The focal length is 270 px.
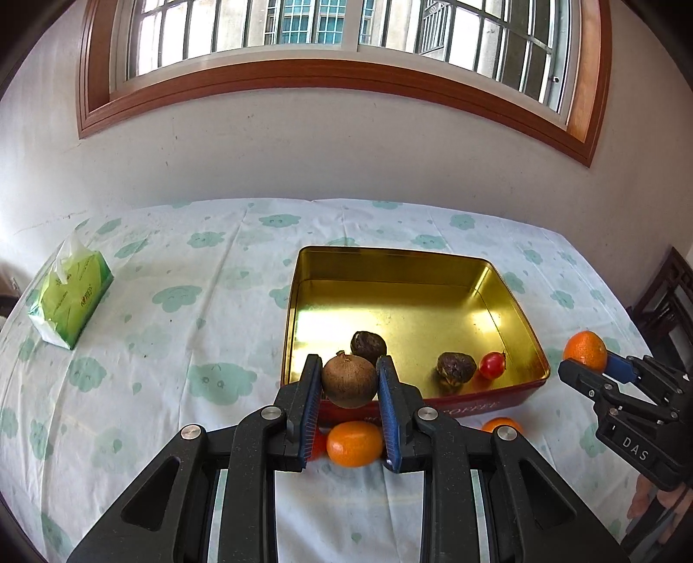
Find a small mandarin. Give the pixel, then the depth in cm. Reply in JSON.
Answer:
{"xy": [354, 442], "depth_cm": 16.0}

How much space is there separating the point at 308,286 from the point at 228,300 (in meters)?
0.095

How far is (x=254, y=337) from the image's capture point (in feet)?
0.819

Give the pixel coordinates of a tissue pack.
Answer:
(72, 298)

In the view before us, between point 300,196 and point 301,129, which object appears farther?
point 300,196

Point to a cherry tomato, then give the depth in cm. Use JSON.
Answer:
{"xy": [491, 365], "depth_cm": 22.4}

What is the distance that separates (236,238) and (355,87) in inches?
15.46

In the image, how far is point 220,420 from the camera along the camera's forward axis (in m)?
0.183

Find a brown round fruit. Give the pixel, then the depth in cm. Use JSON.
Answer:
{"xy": [348, 380], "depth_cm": 10.5}

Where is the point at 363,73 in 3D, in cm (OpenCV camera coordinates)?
(3.0, -45.0, 40.8)

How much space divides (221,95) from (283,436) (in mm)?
639

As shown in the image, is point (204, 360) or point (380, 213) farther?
point (380, 213)

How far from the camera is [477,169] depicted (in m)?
0.570

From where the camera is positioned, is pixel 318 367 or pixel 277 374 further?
pixel 277 374

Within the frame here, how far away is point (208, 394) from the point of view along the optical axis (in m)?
0.197

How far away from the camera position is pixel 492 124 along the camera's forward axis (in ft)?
1.590

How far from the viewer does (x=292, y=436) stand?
0.070 meters

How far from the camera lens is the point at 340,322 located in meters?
0.274

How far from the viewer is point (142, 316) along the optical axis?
0.245 m

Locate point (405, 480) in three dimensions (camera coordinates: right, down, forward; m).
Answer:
(0.043, 0.143, 0.164)

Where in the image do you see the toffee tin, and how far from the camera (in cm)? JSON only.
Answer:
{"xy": [497, 402], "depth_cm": 19.3}

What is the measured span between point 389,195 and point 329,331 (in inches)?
18.18
